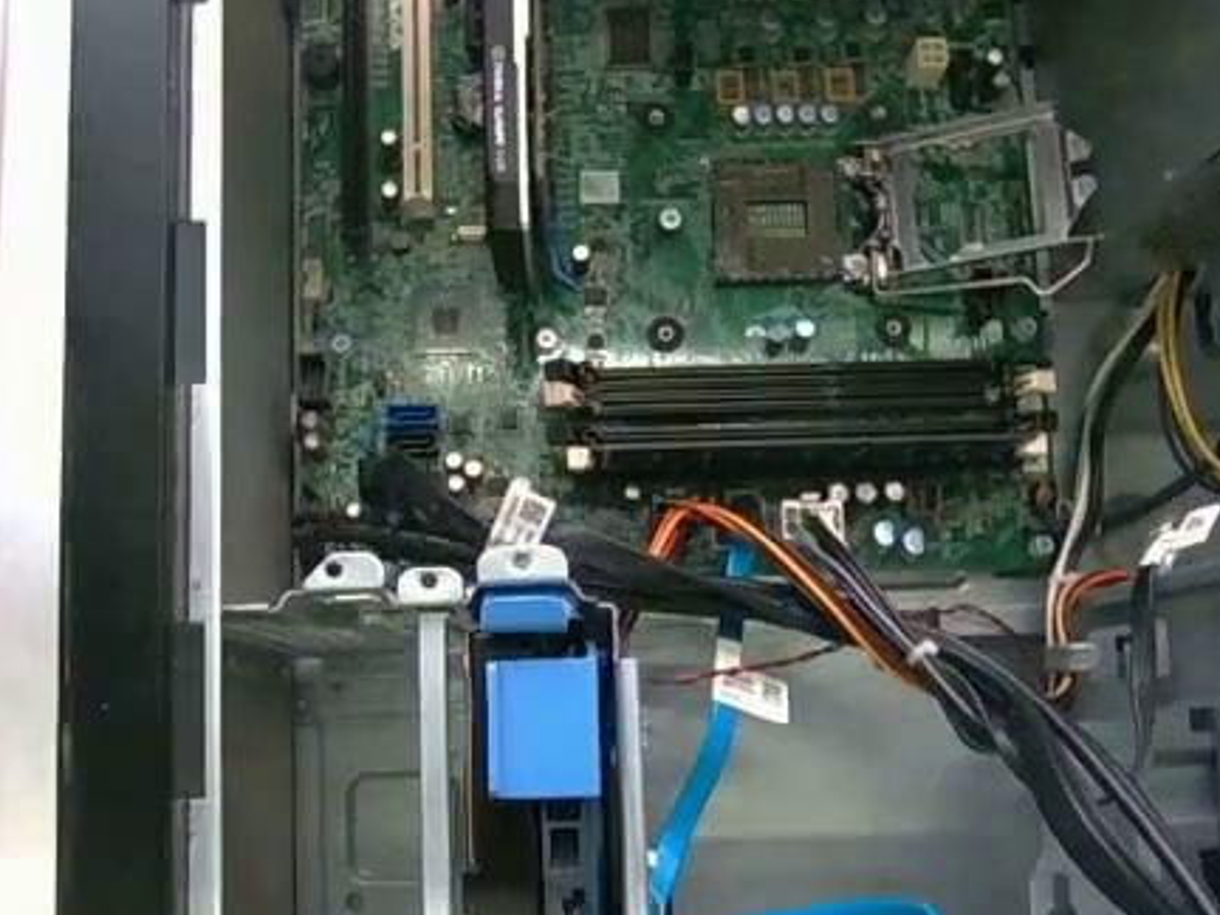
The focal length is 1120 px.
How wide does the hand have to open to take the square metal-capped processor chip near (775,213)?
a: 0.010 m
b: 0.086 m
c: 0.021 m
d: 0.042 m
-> d: 0.042 m
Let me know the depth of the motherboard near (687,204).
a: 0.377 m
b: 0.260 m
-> a: 0.377 m
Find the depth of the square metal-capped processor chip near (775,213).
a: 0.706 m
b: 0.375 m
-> b: 0.375 m
